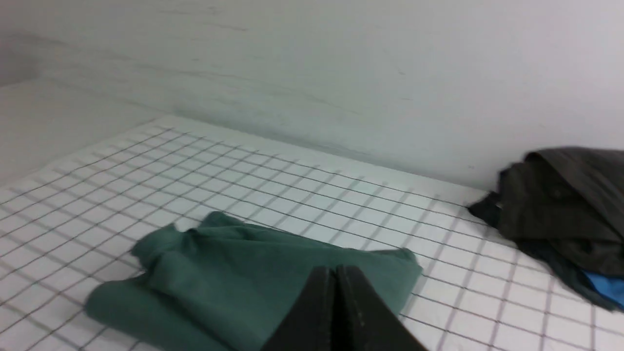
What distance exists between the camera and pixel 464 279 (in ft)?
1.93

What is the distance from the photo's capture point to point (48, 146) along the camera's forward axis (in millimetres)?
1019

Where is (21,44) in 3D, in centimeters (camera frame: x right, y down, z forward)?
(-89.2, -41.4, 131.7)

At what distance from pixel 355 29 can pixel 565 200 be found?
445 mm

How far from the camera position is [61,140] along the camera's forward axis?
3.437ft

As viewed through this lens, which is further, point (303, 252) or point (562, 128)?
point (562, 128)

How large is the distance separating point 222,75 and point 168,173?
26.0 centimetres

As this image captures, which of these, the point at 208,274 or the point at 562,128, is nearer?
the point at 208,274

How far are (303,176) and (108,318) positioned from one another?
1.489ft

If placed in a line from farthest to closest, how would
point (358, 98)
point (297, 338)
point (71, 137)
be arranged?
point (71, 137)
point (358, 98)
point (297, 338)

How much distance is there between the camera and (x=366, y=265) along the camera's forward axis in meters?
0.54

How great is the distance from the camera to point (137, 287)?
52.4 centimetres

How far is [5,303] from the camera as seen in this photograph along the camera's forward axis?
56.4cm

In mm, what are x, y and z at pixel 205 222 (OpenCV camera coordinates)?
(-182, 60, 694)

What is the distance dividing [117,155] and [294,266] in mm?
616

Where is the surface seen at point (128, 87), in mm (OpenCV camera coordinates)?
(-501, -252, 1158)

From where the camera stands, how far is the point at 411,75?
2.557 ft

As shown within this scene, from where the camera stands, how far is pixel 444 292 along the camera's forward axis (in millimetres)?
564

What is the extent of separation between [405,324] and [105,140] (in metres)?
0.85

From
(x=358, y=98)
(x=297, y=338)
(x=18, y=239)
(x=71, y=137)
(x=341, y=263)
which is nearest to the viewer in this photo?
(x=297, y=338)

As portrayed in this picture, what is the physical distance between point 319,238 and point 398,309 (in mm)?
189

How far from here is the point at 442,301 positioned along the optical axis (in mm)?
551

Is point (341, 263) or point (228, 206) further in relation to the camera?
point (228, 206)
